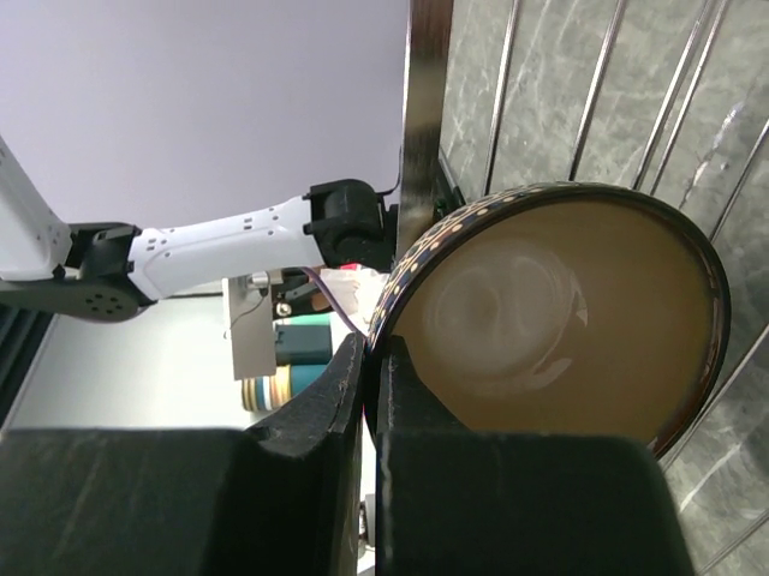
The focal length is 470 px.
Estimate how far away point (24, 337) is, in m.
2.870
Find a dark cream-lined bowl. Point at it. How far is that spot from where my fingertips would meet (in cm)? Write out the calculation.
Where the fingertips would meet: pixel (376, 344), depth ≈ 14.9 cm
Dark cream-lined bowl: pixel (556, 309), depth ≈ 15.6 cm
Ahead = object depth − fingertip depth = 15.6 − 14.9 = 0.7 cm
Right of the fingertips ≈ 5.9 cm
Down from the fingertips ≈ -1.1 cm
Distance = √(ahead² + right² + down²) = √(0.7² + 5.9² + (-1.1)²) = 6.0 cm
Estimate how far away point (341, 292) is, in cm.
110.2
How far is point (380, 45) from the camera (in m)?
0.656
